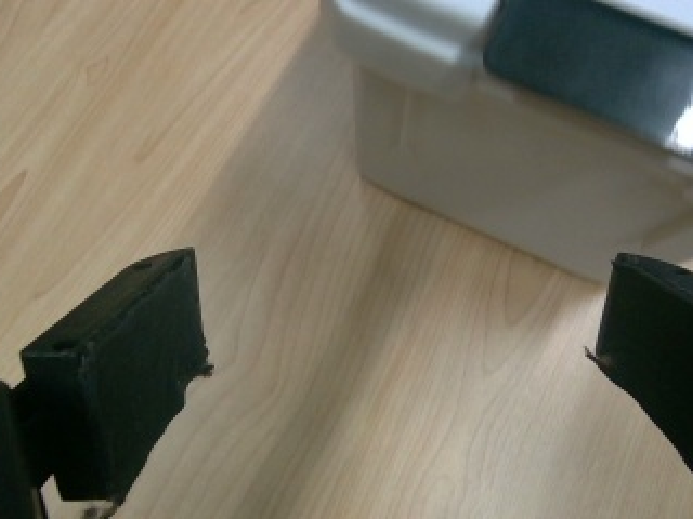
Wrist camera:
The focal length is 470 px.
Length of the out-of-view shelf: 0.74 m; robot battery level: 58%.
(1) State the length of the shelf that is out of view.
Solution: 0.74 m
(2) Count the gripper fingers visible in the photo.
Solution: Two gripper fingers
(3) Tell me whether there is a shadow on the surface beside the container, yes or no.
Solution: Yes, a shadow falls on the surface beside the container.
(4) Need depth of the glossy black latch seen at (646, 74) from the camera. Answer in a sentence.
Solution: The picture puts the glossy black latch seen at (646, 74) at a depth of 106mm.
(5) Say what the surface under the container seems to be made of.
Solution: It seems to be made of light wood or a wood-look laminate.
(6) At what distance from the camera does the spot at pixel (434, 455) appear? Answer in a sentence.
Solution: The spot at pixel (434, 455) is at a depth of 225mm.
